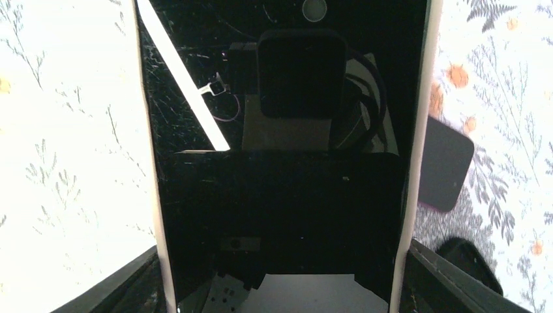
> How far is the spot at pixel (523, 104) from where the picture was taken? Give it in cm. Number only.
26.7
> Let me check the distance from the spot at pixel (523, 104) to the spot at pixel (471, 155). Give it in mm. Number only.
89
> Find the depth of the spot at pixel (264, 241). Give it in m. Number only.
0.079
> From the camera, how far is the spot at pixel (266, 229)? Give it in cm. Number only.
7.9
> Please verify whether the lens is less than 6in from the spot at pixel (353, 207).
Yep.
